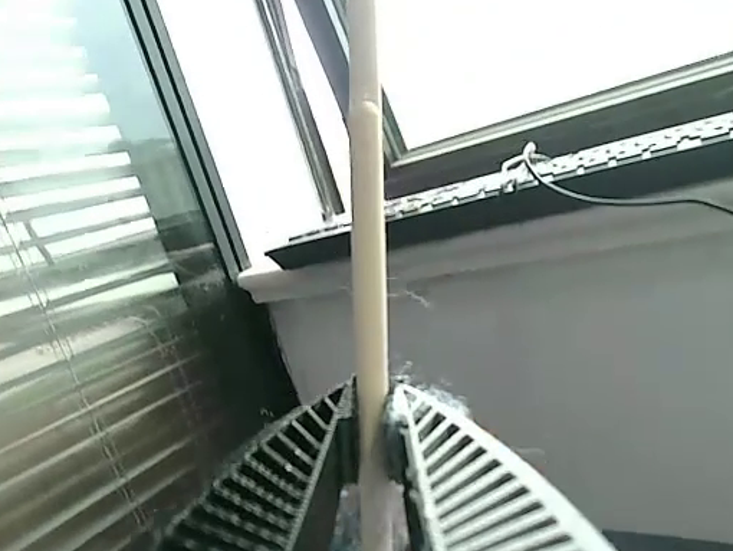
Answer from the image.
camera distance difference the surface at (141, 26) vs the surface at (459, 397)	96 mm
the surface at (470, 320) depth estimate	524 mm
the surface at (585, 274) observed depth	471 mm
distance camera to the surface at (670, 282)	445 mm
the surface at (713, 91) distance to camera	490 mm
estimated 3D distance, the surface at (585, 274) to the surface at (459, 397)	152 mm
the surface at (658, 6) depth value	526 mm
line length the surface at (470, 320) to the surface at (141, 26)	426 mm
